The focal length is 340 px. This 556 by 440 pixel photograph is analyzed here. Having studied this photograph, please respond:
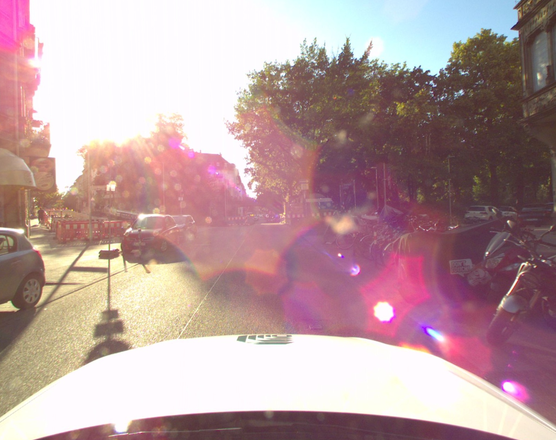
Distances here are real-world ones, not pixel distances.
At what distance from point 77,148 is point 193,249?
220ft

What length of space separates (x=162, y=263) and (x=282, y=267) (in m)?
4.20

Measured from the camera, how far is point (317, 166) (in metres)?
37.5

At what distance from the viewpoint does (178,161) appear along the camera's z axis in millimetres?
41447

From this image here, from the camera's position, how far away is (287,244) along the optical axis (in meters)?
14.7

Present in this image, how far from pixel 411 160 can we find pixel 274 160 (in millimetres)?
16065

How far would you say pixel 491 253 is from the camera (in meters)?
4.59

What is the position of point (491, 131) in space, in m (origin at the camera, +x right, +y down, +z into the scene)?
(21.25, -8.73, 34.67)

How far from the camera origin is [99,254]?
12.0 metres

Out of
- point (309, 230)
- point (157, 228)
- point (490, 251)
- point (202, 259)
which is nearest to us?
point (490, 251)

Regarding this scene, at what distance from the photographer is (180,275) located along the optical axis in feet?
27.0

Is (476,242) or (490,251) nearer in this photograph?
(490,251)

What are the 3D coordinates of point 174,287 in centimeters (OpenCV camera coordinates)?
(-218, 137, 694)

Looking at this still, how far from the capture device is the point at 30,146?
1317cm

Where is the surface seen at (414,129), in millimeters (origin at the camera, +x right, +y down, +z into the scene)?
(11929, -7858, 30025)

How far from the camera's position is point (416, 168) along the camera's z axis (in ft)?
93.2

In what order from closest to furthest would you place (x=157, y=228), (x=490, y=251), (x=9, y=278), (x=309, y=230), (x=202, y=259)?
(x=490, y=251) < (x=9, y=278) < (x=202, y=259) < (x=157, y=228) < (x=309, y=230)

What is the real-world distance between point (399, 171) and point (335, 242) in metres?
17.3

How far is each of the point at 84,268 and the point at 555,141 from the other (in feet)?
56.7

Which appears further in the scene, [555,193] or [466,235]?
[555,193]

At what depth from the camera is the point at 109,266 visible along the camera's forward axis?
1003 cm

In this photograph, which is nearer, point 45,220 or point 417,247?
point 417,247

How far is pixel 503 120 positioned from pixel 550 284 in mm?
37855
